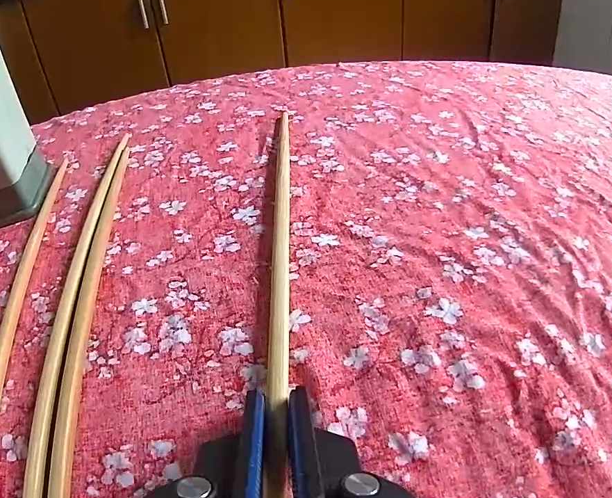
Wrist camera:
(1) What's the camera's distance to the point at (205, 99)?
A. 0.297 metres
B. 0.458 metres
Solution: A. 0.297 metres
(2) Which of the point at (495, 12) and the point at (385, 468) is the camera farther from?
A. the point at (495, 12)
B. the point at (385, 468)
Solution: A. the point at (495, 12)
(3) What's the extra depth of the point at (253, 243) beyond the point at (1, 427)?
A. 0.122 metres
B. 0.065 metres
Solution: B. 0.065 metres
